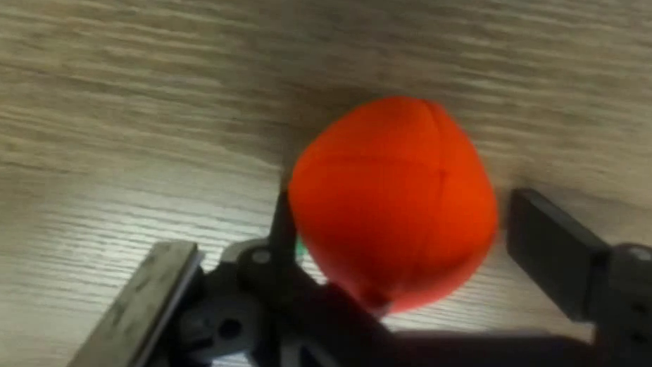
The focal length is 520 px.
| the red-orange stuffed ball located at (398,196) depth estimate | 11.9 centimetres. |
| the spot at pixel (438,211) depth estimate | 12.0 centimetres. |
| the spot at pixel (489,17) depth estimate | 13.3 centimetres. |
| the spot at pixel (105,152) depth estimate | 15.7 centimetres. |
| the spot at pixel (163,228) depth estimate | 17.2 centimetres. |
